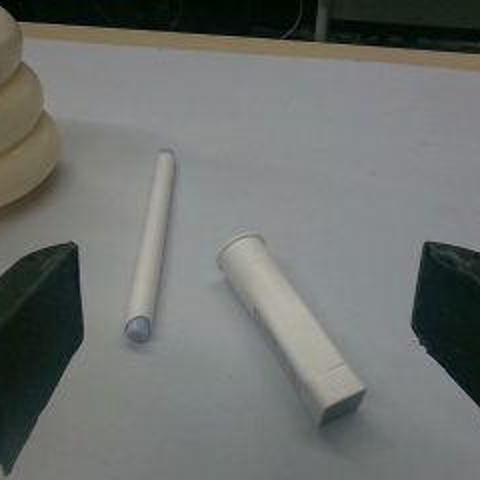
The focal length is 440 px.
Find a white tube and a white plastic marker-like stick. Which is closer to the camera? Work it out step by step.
White tube: pixel (331, 387), depth ~ 15.3 cm
White plastic marker-like stick: pixel (151, 257), depth ~ 22.3 cm
Depths: 15.3 < 22.3
Closer: white tube
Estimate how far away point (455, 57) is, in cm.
41.8
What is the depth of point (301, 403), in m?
0.17
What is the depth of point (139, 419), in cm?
17.3
